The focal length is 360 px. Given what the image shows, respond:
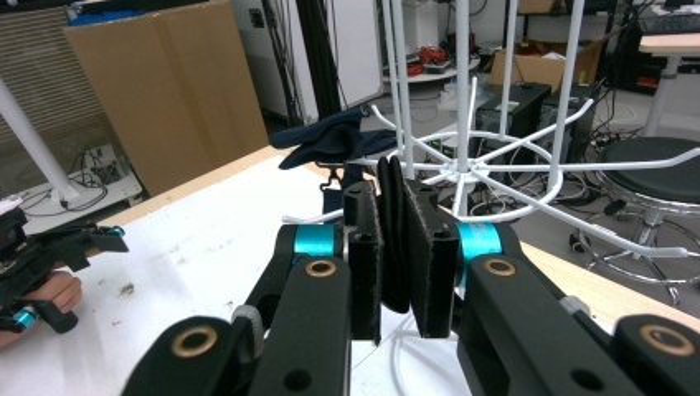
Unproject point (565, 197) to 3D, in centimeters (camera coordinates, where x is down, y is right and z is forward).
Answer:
(0.1, 91.1, 151.2)

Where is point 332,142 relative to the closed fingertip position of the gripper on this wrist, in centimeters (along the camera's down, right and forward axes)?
(-3.5, -1.8, 7.5)

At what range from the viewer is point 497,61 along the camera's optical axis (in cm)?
248.7

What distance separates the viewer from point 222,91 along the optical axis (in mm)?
1957

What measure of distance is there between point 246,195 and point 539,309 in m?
0.607

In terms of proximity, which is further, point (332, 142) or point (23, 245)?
point (23, 245)

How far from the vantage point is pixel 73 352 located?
39.5cm

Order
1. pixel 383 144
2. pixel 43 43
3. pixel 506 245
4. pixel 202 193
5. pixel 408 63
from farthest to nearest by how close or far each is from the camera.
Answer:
pixel 408 63 → pixel 43 43 → pixel 202 193 → pixel 383 144 → pixel 506 245

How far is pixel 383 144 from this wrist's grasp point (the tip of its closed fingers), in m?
0.141

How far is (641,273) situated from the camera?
119.2cm

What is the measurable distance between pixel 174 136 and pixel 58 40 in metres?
1.187

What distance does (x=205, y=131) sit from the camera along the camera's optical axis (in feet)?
6.483

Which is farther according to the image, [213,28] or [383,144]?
[213,28]

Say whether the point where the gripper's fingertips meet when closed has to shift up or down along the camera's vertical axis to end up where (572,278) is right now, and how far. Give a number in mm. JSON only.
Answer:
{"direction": "down", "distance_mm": 84}

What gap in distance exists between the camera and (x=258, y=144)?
2.194 meters

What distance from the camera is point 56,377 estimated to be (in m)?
0.371

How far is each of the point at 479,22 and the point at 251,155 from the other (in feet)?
10.047

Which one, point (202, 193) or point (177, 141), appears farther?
point (177, 141)

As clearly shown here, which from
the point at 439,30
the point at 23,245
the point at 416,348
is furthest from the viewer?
the point at 439,30

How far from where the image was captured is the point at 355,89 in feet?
8.339

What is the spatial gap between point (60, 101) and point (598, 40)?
11.020 feet

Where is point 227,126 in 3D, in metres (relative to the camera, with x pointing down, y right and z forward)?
(-0.403, -0.702, 2.039)

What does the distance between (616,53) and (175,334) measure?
301.4cm

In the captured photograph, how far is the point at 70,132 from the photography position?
89.28 inches

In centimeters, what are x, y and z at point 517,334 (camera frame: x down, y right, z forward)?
(2.0, 2.5, 5.3)

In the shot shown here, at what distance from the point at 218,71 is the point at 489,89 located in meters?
1.914

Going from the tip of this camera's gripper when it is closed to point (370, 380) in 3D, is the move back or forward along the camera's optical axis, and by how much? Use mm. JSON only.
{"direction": "forward", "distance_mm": 209}
